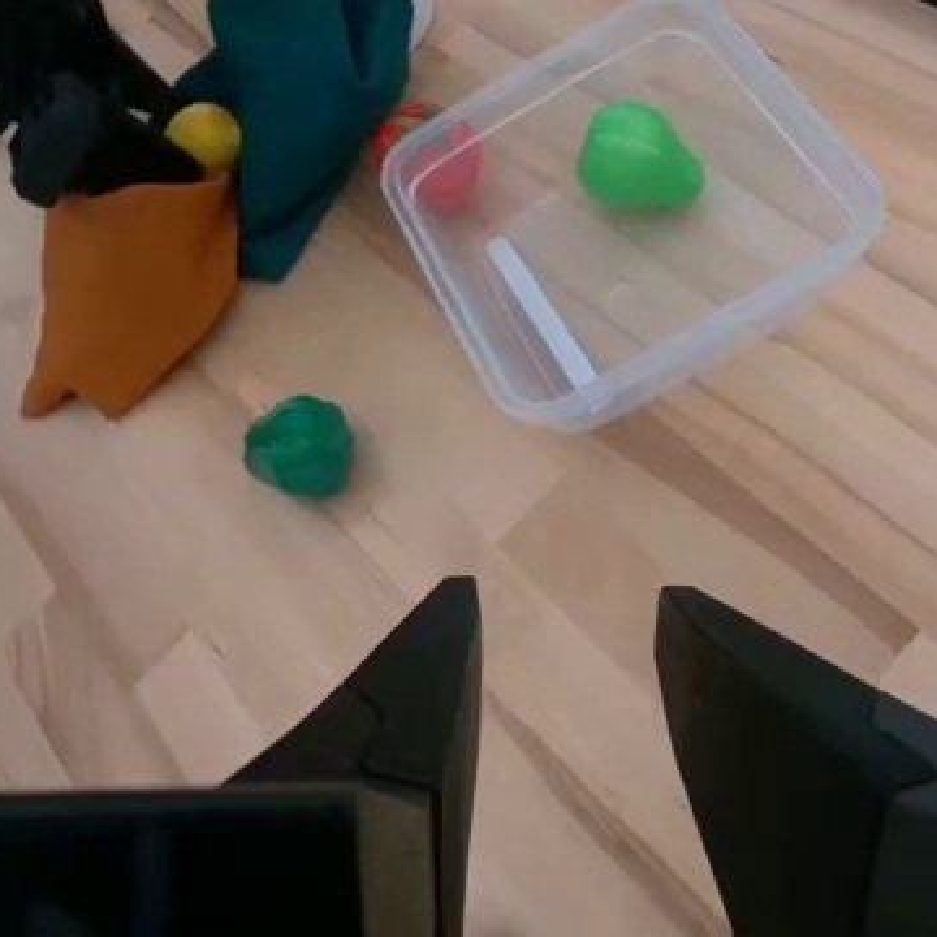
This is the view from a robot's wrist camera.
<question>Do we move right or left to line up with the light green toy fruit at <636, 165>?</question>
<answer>right</answer>
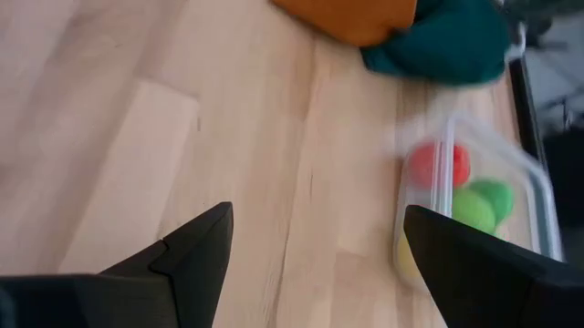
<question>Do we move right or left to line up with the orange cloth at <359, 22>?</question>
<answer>right</answer>
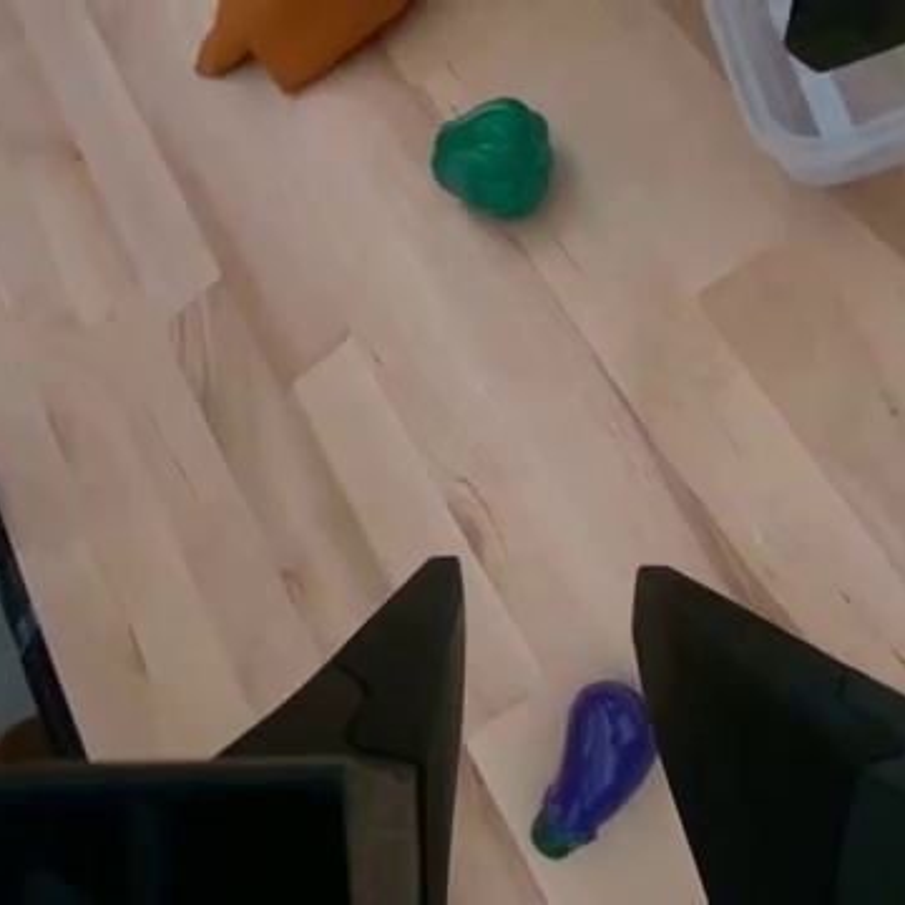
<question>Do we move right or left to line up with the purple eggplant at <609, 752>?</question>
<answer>right</answer>
